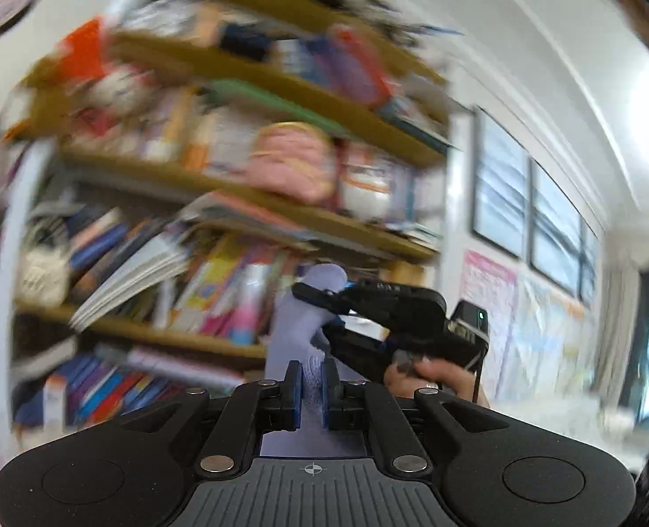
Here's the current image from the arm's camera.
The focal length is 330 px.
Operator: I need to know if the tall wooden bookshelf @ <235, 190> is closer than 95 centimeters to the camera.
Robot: yes
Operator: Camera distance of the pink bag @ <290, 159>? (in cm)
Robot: 58.3 centimeters
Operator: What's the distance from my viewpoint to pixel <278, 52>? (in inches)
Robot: 24.9 inches
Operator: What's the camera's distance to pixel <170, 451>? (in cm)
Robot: 5.8 centimeters
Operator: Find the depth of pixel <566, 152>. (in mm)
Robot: 1880 millimeters
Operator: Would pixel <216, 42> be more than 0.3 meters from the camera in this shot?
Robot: yes
